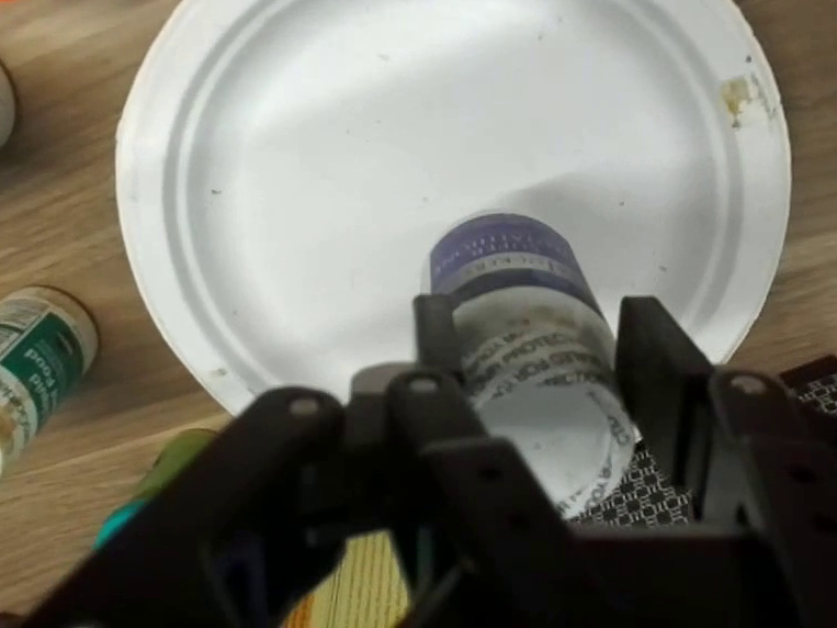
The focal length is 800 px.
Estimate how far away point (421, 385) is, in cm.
12.5
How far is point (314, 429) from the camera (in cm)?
11.2
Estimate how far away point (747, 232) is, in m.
0.259
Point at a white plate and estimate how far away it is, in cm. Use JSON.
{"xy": [455, 49], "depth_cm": 25.8}
